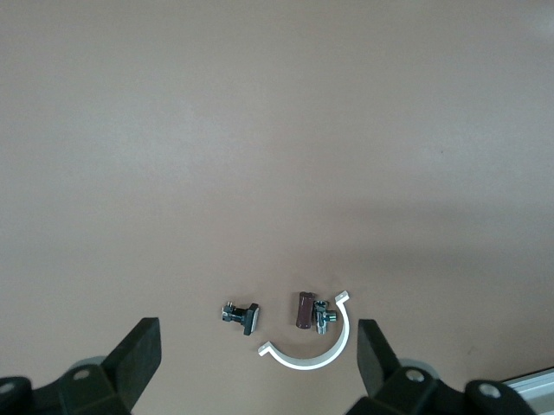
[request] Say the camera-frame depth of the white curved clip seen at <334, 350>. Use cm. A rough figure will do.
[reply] 62
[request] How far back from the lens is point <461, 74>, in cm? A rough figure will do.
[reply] 58
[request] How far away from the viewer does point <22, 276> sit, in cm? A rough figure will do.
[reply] 62
